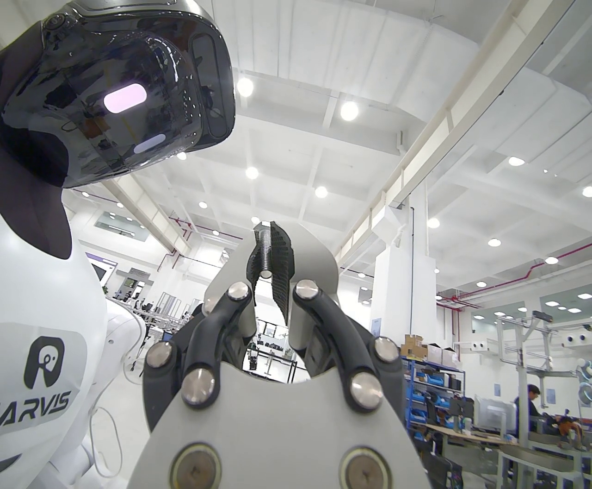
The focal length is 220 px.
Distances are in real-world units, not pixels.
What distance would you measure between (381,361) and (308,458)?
0.113 feet

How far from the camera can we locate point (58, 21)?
151 mm

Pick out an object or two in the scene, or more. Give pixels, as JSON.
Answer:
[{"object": "threaded metal bolt", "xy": [264, 252]}]

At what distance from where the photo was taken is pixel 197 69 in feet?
0.713

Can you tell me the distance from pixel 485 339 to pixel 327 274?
9231 millimetres

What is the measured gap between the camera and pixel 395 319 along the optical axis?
4200 mm

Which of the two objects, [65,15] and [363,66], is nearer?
[65,15]

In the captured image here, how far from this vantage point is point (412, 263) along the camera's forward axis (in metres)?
4.541

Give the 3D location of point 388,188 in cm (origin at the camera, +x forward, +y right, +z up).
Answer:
(468.8, 218.8, 100.8)

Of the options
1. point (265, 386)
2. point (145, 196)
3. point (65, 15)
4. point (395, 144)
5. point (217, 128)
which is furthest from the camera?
point (145, 196)

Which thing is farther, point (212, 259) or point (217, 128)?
point (212, 259)

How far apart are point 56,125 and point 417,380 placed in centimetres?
542.7

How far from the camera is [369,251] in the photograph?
250.50 inches

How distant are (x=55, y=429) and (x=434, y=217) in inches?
247.72

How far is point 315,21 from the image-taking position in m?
2.934

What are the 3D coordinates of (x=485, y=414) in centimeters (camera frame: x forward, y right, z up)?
(289.0, 293.4, -259.4)

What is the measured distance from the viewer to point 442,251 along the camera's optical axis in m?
6.016

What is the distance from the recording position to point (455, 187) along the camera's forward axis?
4395mm
